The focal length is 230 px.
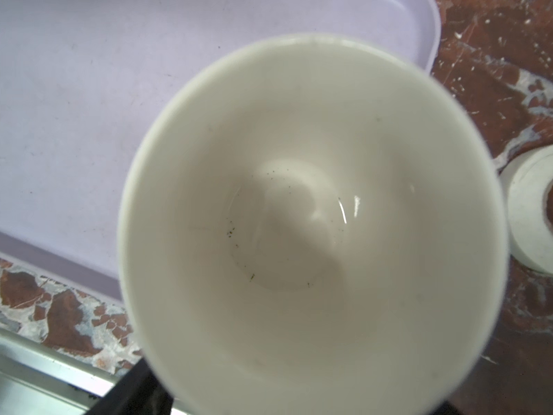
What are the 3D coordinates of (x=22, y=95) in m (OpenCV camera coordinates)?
(-0.154, -0.064, 0.137)

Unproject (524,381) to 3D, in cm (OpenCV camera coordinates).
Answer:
(14.6, 9.6, 14.2)

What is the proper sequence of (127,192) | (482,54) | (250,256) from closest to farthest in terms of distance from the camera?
(127,192), (250,256), (482,54)

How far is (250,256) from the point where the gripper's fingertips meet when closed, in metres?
0.05

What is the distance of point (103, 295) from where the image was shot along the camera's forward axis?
0.12m

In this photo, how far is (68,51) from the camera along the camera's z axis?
140 millimetres

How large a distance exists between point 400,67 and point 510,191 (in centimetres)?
13.6

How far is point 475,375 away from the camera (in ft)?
0.46

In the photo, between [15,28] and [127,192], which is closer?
[127,192]

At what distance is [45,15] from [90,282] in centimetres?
15.6

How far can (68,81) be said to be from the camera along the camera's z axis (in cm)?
13.9

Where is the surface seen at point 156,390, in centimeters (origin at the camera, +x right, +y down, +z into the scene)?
(-3.6, 5.2, 6.9)

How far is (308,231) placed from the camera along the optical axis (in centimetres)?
13.2

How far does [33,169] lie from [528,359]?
313mm

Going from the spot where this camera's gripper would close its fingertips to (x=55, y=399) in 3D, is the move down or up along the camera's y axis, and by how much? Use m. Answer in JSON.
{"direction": "down", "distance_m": 0.054}

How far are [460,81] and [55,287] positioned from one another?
27.4 centimetres

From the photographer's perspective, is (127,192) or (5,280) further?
(5,280)

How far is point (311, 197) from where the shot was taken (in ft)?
0.43

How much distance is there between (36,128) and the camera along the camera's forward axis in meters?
0.14

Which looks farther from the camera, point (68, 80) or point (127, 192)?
point (68, 80)

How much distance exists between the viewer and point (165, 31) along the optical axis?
143mm

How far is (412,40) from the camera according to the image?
0.14 m

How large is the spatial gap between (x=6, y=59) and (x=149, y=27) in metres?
0.09

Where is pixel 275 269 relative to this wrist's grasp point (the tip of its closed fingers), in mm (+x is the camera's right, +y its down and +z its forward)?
(4, -19, 37)

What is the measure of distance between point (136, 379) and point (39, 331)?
0.397 ft

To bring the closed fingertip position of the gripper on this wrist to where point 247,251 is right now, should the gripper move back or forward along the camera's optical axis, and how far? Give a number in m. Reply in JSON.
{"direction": "forward", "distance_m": 0.037}

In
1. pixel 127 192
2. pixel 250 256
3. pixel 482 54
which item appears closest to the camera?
pixel 127 192
